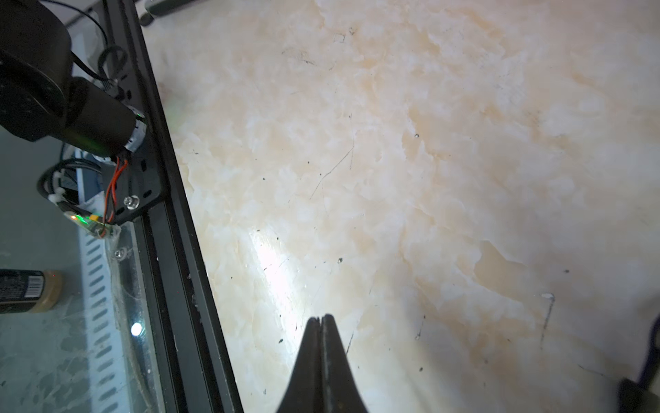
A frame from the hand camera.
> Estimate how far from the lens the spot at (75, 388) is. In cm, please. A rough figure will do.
21
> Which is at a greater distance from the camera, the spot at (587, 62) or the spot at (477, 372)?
spot at (587, 62)
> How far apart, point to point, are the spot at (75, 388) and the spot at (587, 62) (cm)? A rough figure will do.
52
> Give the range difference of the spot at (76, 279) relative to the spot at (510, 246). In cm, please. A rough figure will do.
7
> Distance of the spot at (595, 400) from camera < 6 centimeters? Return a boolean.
false
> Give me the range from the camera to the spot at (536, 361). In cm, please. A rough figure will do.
15
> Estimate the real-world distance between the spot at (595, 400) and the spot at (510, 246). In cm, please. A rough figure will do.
9
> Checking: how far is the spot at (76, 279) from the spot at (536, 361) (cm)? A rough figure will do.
41
